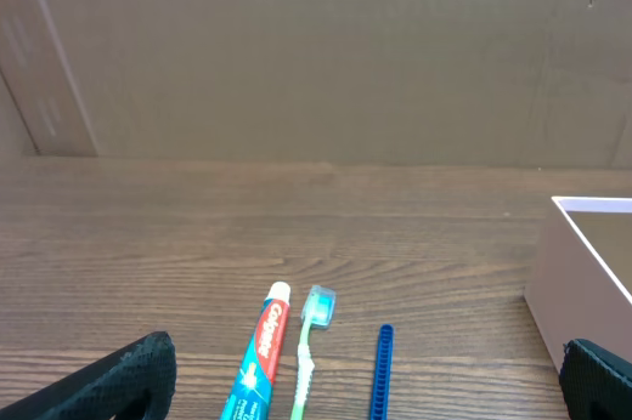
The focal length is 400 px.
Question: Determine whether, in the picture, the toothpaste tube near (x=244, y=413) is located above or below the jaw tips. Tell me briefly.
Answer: The toothpaste tube near (x=244, y=413) appears below the jaw tips in the picture.

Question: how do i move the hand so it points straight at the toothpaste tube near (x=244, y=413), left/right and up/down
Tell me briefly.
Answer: 7.8 centimeters to the left and 14.7 centimeters down, roughly.

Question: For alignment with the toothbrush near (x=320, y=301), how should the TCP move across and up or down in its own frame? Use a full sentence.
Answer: Move the gripper 4.3 centimeters to the left and 14.1 centimeters down.

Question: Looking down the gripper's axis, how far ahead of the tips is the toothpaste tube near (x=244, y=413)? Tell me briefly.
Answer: Approximately 9.3 centimeters.

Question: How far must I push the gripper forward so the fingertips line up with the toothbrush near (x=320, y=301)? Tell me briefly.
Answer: 19.6 centimeters in the pointing direction.

